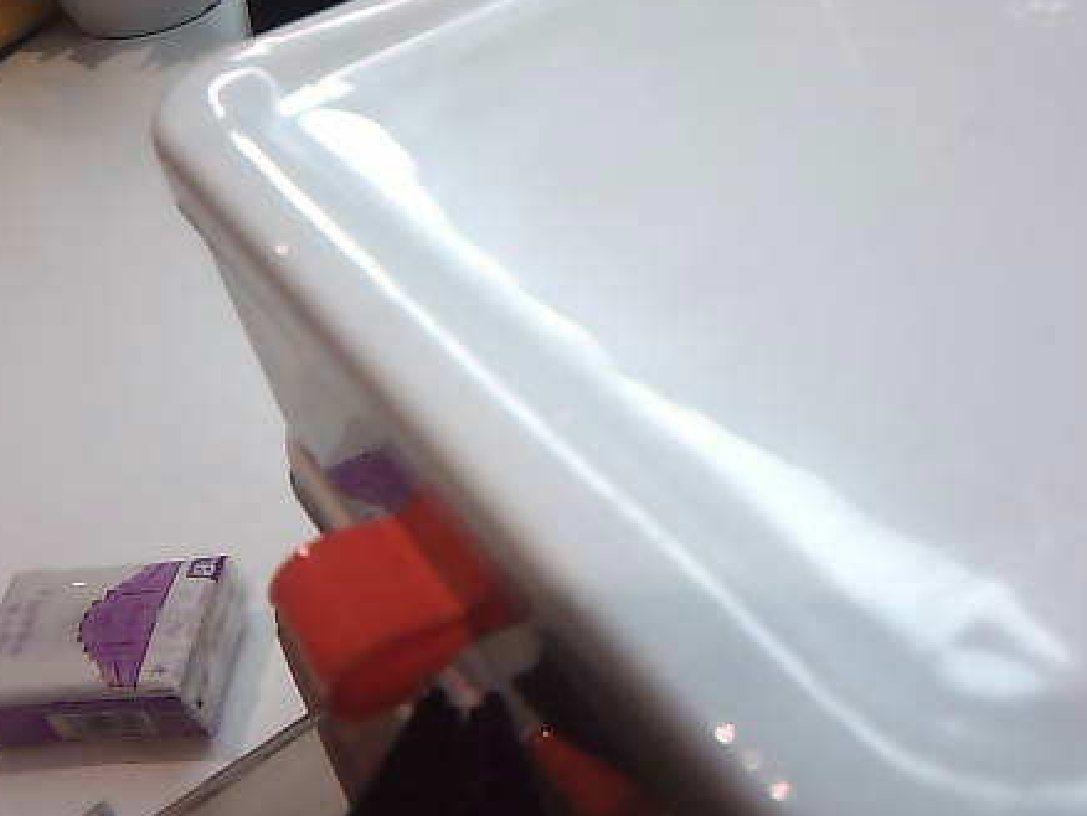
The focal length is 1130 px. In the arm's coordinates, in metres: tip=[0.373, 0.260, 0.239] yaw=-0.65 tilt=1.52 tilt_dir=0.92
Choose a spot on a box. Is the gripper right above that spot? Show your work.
Box: at (120, 651)
Where the gripper would land: (467, 740)
Gap right in the image: about -0.149 m
Gap up in the image: about 0.163 m
Image right, in the arm's axes = (cos(yaw), sin(yaw)) = (cos(-0.65), sin(-0.65)) = (0.796, -0.605)
Image up, in the arm's axes = (-sin(yaw), cos(yaw)) = (0.605, 0.796)
Move = gap right * image right + gap up * image up = -0.149 * (0.796, -0.605) + 0.163 * (0.605, 0.796) = (-0.020, 0.220) m
New position = tip + move = (0.373, 0.260) + (-0.020, 0.220) = (0.353, 0.480) m
Length of the move = sqrt((-0.020)^2 + 0.220^2) = 0.221 m
Lined up (within 0.02 m)? 0.221 >= 0.02, so no
